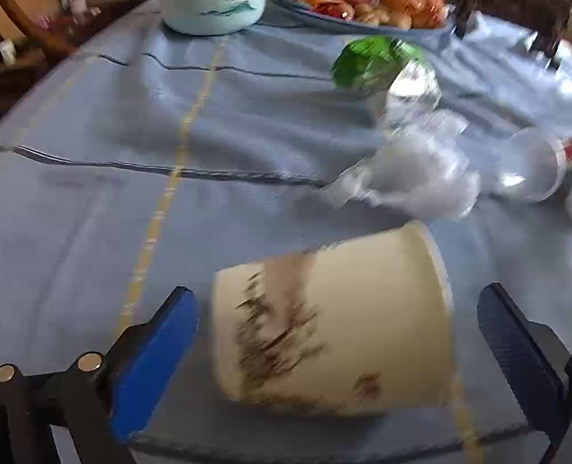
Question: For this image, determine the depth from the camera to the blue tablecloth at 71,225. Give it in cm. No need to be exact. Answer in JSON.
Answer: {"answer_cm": 18}

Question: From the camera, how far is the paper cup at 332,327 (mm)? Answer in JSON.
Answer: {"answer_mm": 110}

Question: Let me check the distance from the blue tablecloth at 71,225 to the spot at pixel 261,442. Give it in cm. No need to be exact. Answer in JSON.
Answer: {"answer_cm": 16}

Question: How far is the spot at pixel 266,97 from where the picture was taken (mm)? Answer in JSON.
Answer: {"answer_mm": 283}

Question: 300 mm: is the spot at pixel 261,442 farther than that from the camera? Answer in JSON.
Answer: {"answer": false}

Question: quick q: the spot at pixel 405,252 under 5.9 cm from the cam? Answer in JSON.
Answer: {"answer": false}

